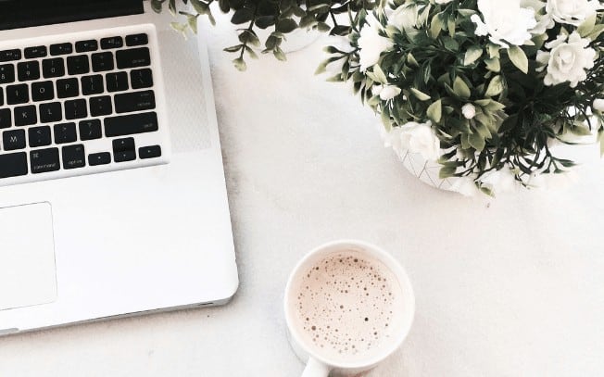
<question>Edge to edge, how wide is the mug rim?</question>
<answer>0.094 m</answer>
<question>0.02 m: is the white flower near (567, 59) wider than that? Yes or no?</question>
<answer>yes</answer>
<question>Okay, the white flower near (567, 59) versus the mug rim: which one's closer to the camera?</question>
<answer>the white flower</answer>
